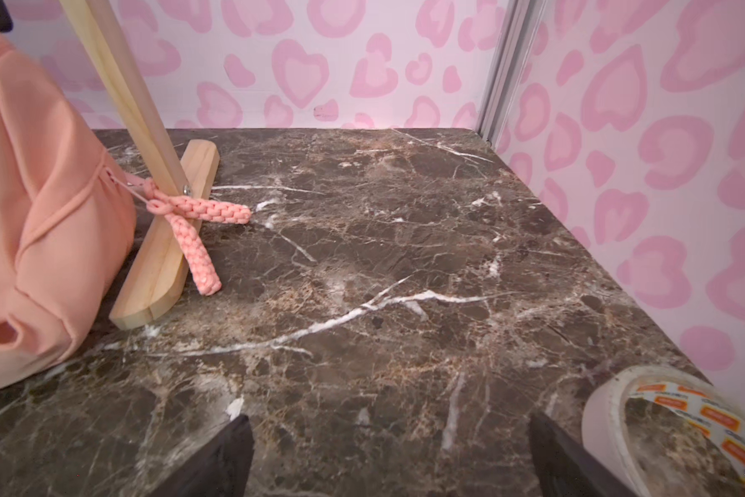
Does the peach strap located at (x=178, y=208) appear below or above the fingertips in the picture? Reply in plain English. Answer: The peach strap located at (x=178, y=208) appears above the fingertips in the picture.
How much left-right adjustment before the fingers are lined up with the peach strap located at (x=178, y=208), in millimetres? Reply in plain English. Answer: The off-center distance of the peach strap located at (x=178, y=208) from the gripper centerline is 173 mm left.
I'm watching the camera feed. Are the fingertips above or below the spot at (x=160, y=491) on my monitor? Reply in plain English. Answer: In the shot, the fingertips are above the spot at (x=160, y=491).
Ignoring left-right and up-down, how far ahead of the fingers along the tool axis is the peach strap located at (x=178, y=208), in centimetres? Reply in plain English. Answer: Along the gripper's pointing direction, the peach strap located at (x=178, y=208) lies ahead of the fingertips by 15.0 cm.
